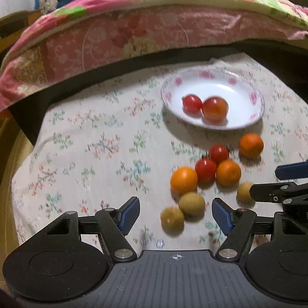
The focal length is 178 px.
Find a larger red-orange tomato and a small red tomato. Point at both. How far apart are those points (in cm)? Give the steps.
Larger red-orange tomato: at (215, 109), depth ≈ 25.2 cm
Small red tomato: at (191, 103), depth ≈ 27.4 cm
Gap across the image ≈ 3.7 cm
Depth gap = 27.4 - 25.2 = 2.2 cm
Distance = √(gap across the image² + depth gap²) = √(3.7² + 2.2²) = 4.3 cm
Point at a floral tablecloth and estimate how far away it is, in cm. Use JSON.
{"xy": [94, 147], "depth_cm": 25.5}
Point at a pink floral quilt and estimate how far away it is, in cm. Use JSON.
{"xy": [130, 40], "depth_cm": 30.9}
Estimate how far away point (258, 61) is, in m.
0.467
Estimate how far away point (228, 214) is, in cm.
10.2
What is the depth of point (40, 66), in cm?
25.5
